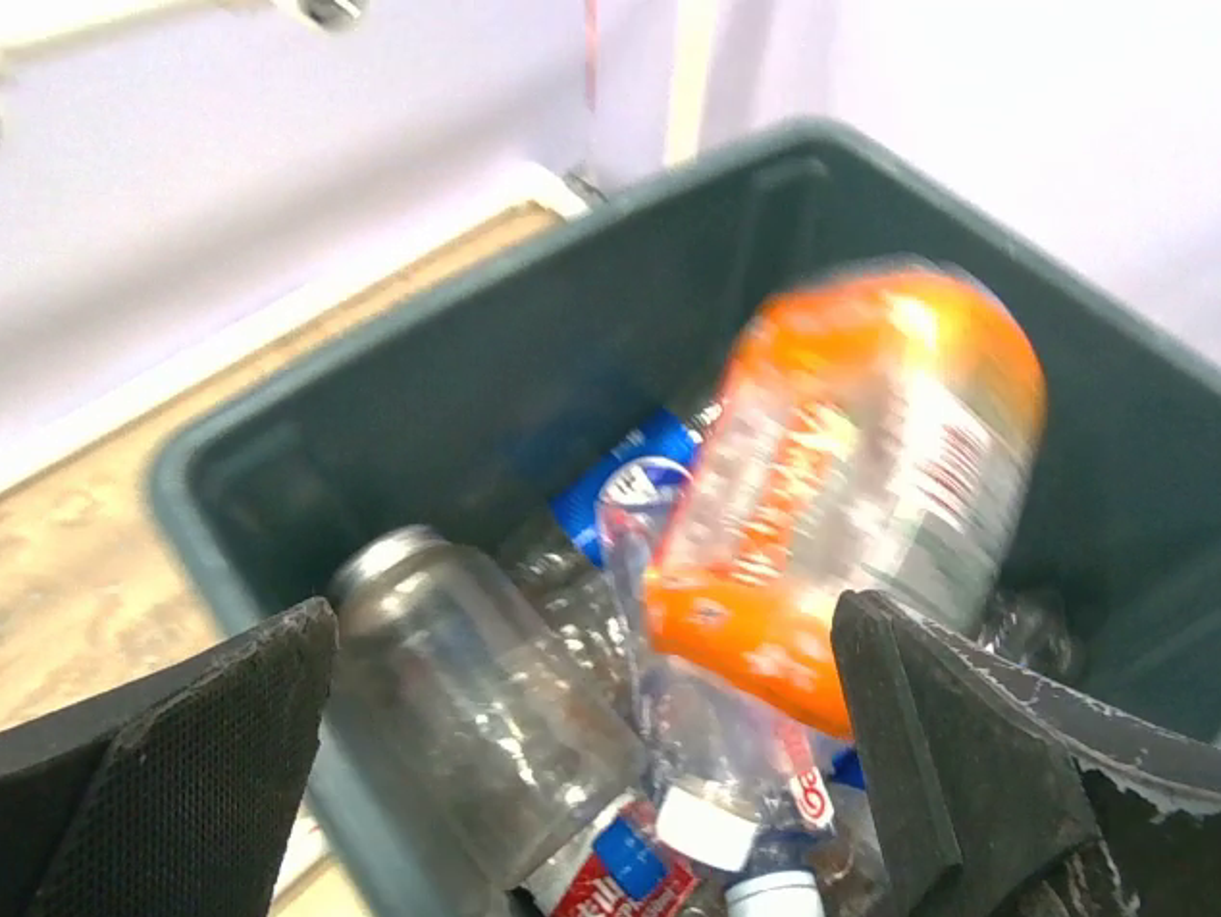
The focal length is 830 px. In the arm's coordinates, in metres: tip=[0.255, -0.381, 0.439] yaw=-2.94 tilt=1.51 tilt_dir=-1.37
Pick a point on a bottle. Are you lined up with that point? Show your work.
Bottle: at (861, 471)
Where the gripper would land if it went straight down: (588, 892)
Offset right in the image ~ 0.062 m
Offset up in the image ~ 0.052 m
Image right, in the arm's axes = (cos(yaw), sin(yaw)) = (cos(-2.94), sin(-2.94)) = (-0.980, -0.200)
Image up, in the arm's axes = (-sin(yaw), cos(yaw)) = (0.200, -0.980)
Move = offset right * image right + offset up * image up = 0.062 * (-0.980, -0.200) + 0.052 * (0.200, -0.980) = (-0.050, -0.063) m
Target = tip + move = (0.255, -0.381) + (-0.050, -0.063) = (0.205, -0.444) m
Length of the move = sqrt((-0.050)**2 + (-0.063)**2) = 0.080 m
Lined up (within 0.02 m)? 0.080 >= 0.02, so no
